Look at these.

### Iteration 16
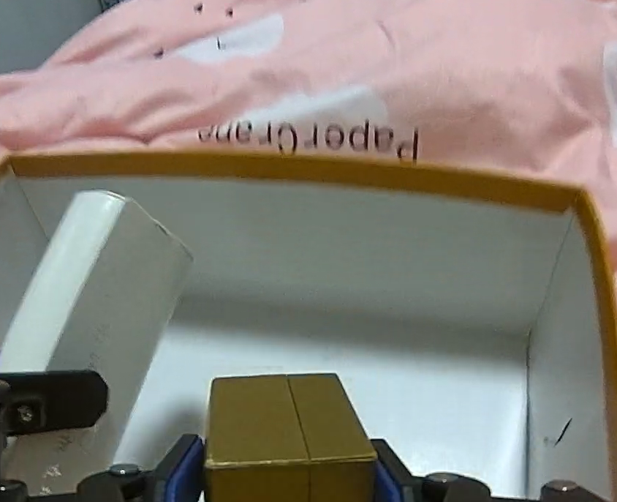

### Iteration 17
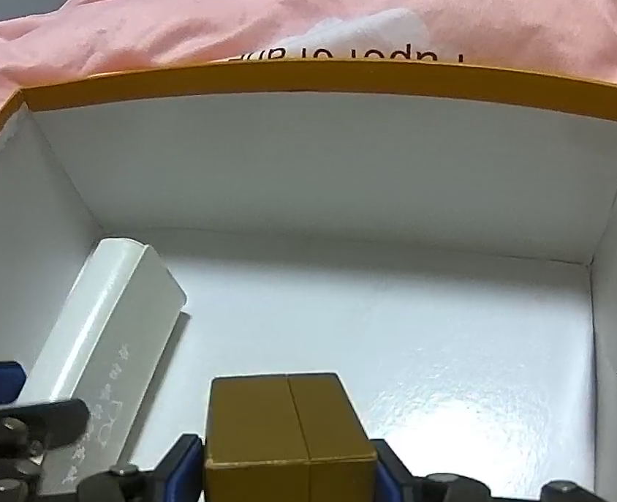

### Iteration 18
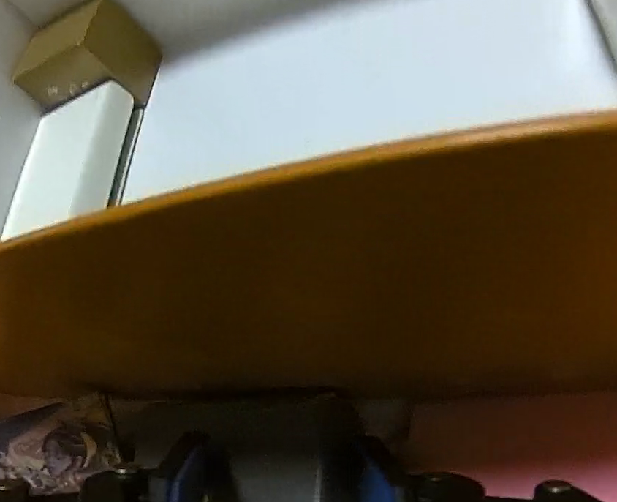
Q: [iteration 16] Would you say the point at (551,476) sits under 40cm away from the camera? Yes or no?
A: yes
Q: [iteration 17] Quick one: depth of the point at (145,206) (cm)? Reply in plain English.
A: In camera coordinates, the point at (145,206) has a depth of 31cm.

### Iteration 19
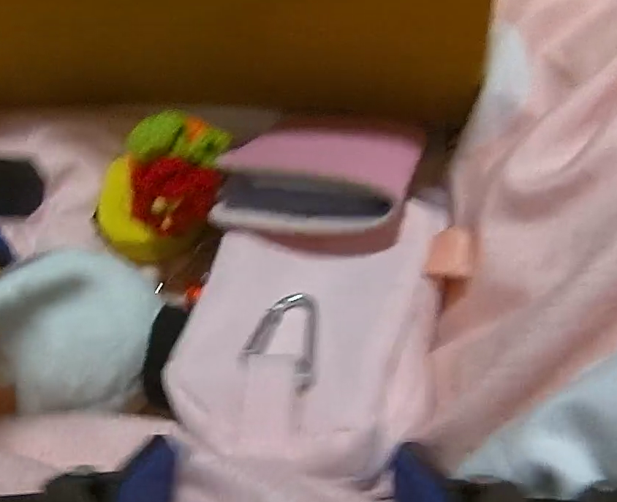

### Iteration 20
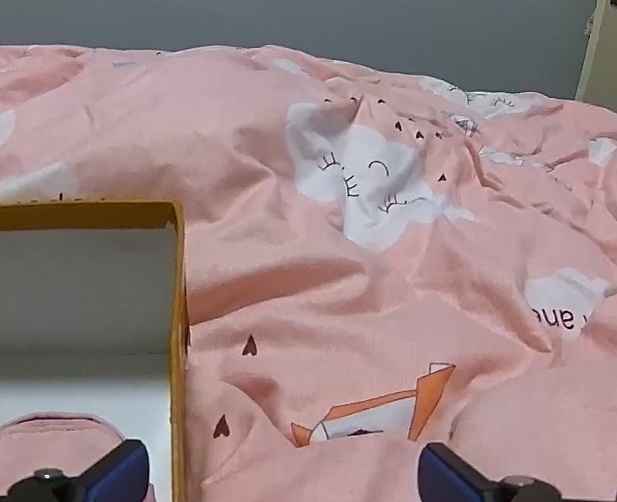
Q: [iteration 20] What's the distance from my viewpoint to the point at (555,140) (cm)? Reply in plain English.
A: Seen from the camera, the point at (555,140) lies at a depth of 82cm.
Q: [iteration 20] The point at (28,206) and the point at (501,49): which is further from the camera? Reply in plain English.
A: As for the point at (28,206) and the point at (501,49), the farther away is the point at (501,49).
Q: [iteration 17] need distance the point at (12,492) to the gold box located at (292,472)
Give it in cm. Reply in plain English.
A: Straight-line distance, the point at (12,492) to the gold box located at (292,472): 6cm.
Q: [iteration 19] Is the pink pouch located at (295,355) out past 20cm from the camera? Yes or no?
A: no
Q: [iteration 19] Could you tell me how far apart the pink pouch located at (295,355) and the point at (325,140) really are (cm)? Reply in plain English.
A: The real-world distance between the pink pouch located at (295,355) and the point at (325,140) is approximately 10cm.
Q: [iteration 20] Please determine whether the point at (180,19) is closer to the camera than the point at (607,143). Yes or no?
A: no
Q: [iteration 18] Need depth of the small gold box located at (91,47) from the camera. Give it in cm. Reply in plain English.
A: Seen from the camera, the small gold box located at (91,47) lies at a depth of 25cm.
